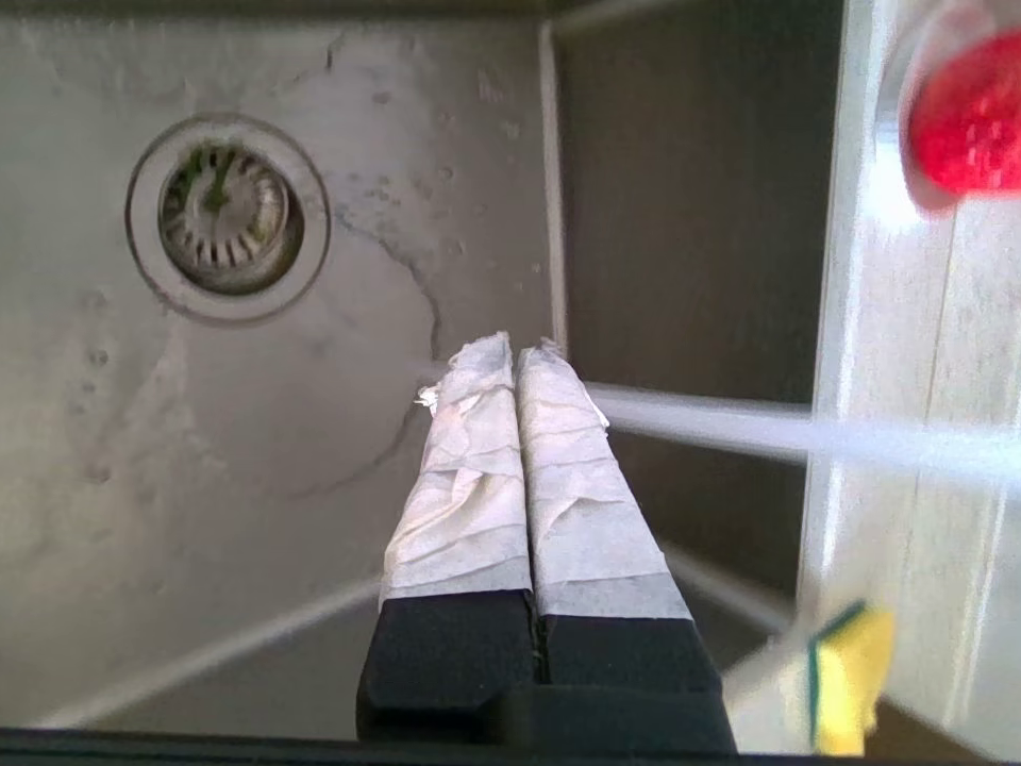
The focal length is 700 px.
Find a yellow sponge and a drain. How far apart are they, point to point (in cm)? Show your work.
Yellow sponge: at (851, 647), depth ~ 41.5 cm
Drain: at (228, 211), depth ~ 40.9 cm
Offset in the image plane ~ 45.2 cm
Depth offset = 41.5 - 40.9 = 0.6 cm
Distance = sqrt(offset in the image plane**2 + depth offset**2) = sqrt(45.2**2 + 0.6**2) = 45.2 cm
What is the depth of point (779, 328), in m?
0.397
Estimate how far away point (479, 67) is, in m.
0.472
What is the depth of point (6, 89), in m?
0.338
